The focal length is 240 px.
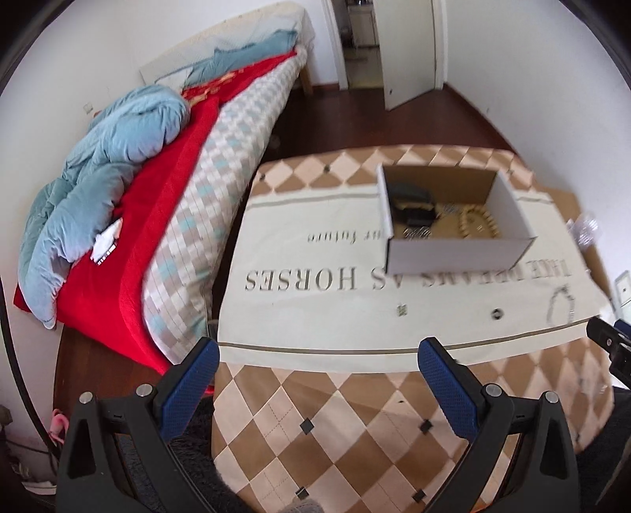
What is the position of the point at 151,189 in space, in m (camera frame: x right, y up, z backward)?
(-0.360, 0.169, -0.414)

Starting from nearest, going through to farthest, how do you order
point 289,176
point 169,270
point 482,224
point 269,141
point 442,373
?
point 442,373, point 482,224, point 169,270, point 289,176, point 269,141

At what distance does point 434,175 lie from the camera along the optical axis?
11.06 inches

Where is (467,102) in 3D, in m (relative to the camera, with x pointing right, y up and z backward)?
(1.121, 1.232, -1.230)

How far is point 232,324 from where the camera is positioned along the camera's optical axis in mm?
286

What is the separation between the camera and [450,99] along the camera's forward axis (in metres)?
1.394

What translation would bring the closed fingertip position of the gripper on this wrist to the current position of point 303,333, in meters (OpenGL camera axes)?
(-0.016, -0.039, -0.134)

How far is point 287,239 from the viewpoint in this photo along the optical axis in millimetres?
338

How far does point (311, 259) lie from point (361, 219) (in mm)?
90

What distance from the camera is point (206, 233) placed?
394mm

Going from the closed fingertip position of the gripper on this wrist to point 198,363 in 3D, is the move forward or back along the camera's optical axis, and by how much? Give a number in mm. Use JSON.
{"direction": "back", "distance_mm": 46}

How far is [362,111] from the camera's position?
4.595 ft

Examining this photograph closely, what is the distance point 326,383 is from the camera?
0.757 ft

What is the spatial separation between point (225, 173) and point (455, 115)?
5.453ft

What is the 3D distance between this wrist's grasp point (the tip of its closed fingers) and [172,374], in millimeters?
79

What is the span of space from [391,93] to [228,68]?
1.131 metres

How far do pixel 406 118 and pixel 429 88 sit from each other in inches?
28.53

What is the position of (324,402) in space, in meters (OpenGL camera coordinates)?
(0.007, -0.138, -0.221)

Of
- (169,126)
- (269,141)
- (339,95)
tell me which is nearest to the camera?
(169,126)

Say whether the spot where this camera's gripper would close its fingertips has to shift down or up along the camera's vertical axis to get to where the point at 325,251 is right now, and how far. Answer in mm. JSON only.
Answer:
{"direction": "up", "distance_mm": 55}

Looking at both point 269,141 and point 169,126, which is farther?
point 269,141

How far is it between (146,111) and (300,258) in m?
0.682

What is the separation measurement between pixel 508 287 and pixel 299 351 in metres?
0.272

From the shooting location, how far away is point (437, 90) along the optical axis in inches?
59.52

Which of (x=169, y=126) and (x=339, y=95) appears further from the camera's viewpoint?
(x=339, y=95)

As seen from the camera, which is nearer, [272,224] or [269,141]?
[272,224]

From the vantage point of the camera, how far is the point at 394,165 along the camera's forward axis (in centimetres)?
27.9
